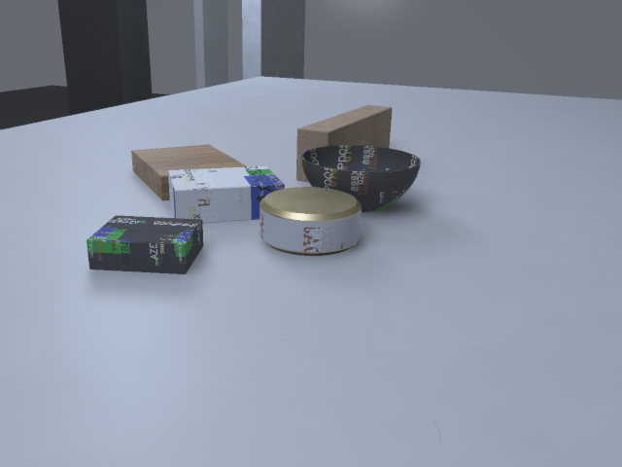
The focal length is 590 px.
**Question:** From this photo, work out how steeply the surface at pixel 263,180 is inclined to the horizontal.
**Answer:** approximately 1°

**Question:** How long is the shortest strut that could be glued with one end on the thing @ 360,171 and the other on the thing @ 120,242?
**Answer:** approximately 13 cm

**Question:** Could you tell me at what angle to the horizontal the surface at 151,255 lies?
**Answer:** approximately 90°

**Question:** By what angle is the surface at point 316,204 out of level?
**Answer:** approximately 0°

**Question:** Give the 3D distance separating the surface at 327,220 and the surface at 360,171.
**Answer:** approximately 10 cm

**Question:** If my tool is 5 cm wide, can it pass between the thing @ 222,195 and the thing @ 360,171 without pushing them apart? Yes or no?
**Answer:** no

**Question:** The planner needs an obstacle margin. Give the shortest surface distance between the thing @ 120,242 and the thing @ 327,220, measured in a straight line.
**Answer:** approximately 5 cm

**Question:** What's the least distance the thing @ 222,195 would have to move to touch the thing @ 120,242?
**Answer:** approximately 5 cm

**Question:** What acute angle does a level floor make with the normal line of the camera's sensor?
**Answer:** approximately 20°

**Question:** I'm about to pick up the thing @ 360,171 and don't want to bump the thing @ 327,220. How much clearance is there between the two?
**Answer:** approximately 2 cm

